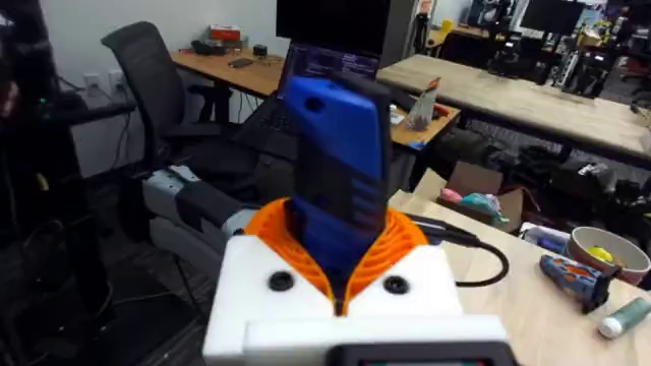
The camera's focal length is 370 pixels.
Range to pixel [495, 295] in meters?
0.66 m
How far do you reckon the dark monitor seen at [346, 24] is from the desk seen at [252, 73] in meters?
0.54 m
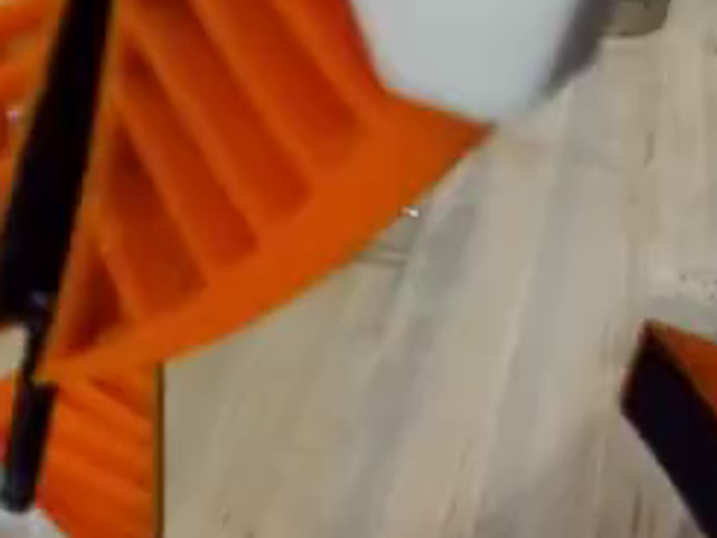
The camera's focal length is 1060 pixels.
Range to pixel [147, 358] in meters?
0.13 m
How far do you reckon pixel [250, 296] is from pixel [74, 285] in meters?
0.02 m
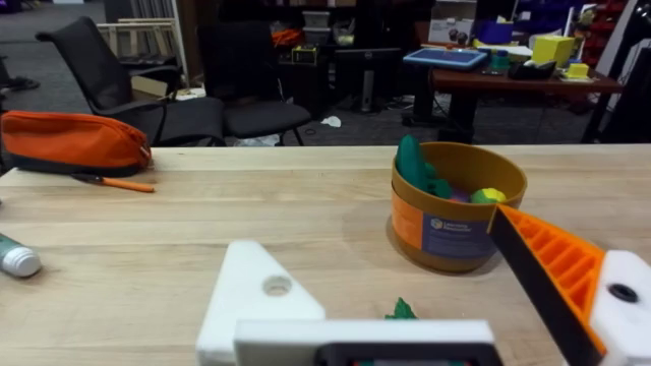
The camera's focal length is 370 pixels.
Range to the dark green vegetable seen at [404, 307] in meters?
0.32 m
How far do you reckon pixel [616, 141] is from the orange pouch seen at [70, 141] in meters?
3.02 m
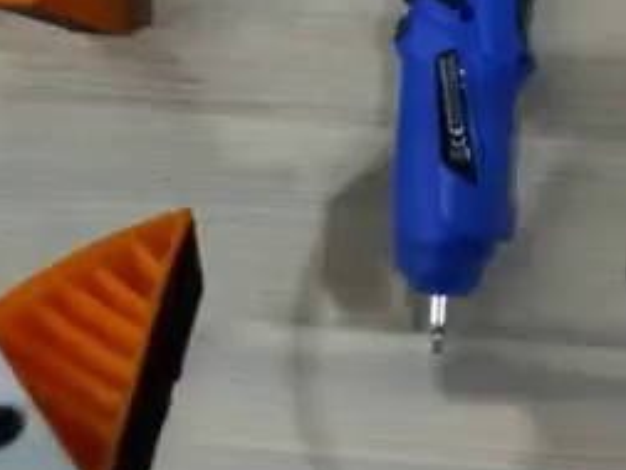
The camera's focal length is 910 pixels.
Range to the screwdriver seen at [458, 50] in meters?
0.34 m
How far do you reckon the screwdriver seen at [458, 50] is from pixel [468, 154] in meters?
0.04 m
